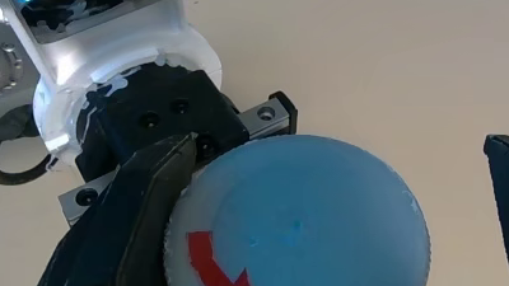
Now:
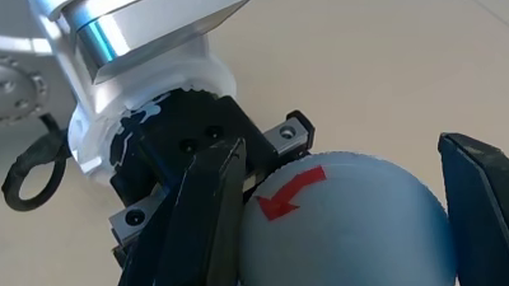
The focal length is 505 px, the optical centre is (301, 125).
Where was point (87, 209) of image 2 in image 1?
hidden
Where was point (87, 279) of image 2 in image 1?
hidden
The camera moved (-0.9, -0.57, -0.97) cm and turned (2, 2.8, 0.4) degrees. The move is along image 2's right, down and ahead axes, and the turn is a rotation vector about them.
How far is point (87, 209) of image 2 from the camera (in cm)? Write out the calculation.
In image 1: hidden, so can't triangulate
Depth ≈ 36.2 cm
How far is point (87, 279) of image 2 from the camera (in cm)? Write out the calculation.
In image 1: hidden, so can't triangulate
Depth ≈ 32.4 cm
